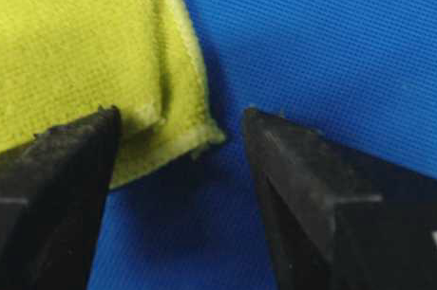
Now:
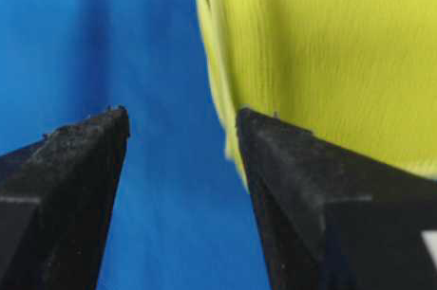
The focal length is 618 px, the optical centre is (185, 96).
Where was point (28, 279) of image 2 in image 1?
on the gripper
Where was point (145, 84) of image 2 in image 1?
out of view
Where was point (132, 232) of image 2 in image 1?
out of view
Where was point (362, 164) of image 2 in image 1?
on the gripper
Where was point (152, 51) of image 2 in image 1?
out of view
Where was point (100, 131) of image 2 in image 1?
on the gripper
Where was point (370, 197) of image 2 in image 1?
on the gripper
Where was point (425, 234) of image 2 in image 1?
on the gripper
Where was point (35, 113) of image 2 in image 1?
out of view
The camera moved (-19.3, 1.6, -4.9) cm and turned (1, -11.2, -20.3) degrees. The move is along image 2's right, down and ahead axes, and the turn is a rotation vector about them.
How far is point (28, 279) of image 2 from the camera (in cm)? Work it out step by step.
In image 1: it moves with the camera, so can't triangulate
Depth ≈ 8.5 cm
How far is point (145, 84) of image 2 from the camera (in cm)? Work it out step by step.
In image 1: out of view, so can't triangulate
Depth ≈ 27.1 cm
